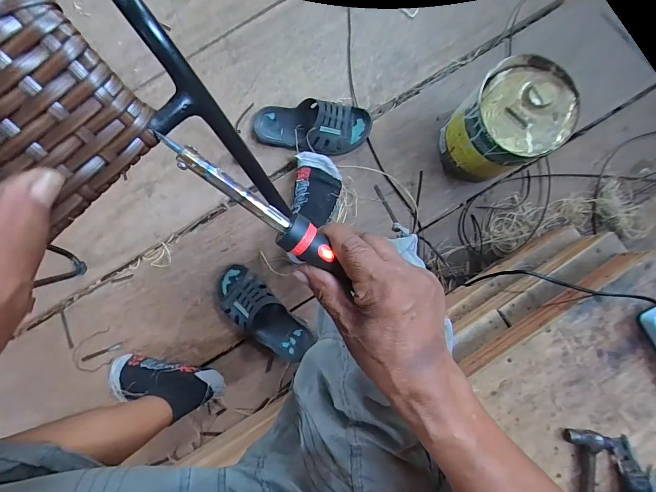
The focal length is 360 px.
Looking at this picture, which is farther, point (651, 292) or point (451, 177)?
point (451, 177)

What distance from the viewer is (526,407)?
452 millimetres

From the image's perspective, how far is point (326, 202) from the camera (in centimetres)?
72.7

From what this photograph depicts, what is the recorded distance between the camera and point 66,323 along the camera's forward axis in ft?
2.523

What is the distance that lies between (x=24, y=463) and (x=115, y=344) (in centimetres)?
34.4

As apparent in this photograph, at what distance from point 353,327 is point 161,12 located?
857 millimetres

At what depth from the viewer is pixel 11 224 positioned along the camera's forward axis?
141mm

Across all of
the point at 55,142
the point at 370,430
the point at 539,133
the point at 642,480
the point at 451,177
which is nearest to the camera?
the point at 55,142

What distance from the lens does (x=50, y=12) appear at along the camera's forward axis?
0.545 ft

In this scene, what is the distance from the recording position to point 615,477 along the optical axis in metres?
0.444

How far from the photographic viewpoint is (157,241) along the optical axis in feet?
2.538

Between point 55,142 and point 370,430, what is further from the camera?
point 370,430

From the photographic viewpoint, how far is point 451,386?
23.1 cm

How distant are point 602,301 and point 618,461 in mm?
200

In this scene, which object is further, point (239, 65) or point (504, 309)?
point (239, 65)

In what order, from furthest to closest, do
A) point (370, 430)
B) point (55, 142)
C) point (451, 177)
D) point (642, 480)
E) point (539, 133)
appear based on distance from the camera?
point (451, 177) > point (539, 133) > point (642, 480) > point (370, 430) > point (55, 142)

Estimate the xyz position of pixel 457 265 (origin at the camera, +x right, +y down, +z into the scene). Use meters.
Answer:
(0.284, 0.043, 0.787)

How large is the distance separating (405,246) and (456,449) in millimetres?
185

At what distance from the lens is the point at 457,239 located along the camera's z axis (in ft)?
2.571

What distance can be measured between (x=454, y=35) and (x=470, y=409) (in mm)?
800

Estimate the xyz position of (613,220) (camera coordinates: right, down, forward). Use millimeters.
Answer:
(608, -53, 763)

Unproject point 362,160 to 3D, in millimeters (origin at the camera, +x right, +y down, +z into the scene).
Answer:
(74, -180, 760)

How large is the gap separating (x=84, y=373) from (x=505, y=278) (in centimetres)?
84.9
